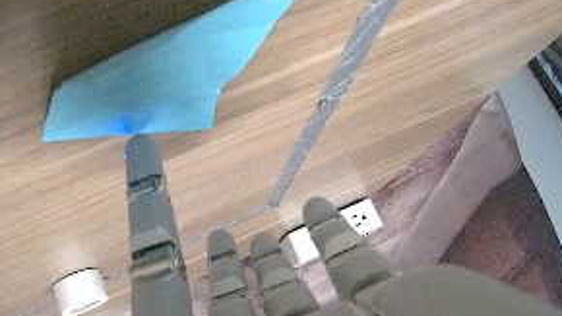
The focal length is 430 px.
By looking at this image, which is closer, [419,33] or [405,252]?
[419,33]

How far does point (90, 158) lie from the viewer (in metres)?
0.18

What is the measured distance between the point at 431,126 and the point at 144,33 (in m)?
0.37

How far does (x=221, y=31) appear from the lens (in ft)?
0.51

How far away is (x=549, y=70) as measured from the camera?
1.74 meters

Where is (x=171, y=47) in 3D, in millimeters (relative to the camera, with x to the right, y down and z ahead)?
(-38, -34, 148)

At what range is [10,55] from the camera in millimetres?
117

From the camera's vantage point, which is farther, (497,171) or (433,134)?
(497,171)

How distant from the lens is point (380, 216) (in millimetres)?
744

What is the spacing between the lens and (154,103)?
0.17 metres

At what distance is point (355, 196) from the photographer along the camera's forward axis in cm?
64.3

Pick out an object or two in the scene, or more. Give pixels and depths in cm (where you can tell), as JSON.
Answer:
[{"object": "tape roll", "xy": [80, 291], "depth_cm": 31.5}, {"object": "blue sticky note", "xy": [163, 64], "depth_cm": 15.4}, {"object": "white power strip", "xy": [361, 220]}]

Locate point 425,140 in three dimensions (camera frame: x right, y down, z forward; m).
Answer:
(0.148, -0.012, 0.515)

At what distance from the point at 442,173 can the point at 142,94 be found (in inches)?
25.62

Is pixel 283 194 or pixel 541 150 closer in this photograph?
pixel 283 194

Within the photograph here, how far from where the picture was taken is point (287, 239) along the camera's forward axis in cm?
64.9

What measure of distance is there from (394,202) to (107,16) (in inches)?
26.26

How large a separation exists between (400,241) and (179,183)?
0.55 m
